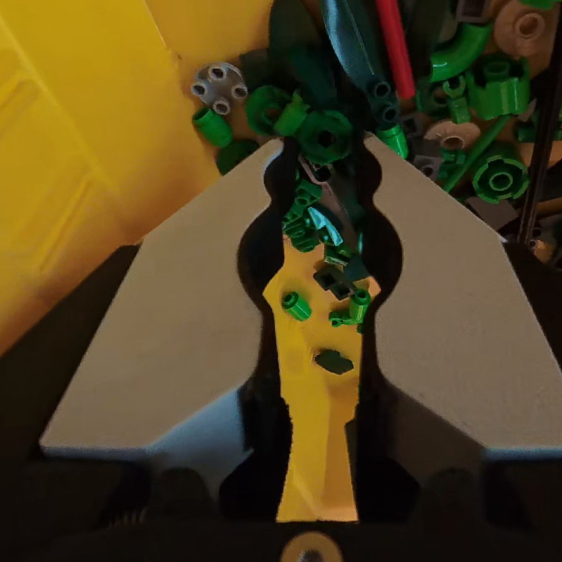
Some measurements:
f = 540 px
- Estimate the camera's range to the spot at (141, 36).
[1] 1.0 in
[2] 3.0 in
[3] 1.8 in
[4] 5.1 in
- [4]
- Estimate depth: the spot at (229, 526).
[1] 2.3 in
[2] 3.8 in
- [1]
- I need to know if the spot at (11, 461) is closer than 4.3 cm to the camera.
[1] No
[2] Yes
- [1]
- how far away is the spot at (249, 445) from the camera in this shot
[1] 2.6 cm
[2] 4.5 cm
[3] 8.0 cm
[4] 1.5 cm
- [3]
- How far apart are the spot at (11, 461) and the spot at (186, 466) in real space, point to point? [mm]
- 20 mm.
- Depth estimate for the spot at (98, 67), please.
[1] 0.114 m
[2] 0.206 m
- [1]
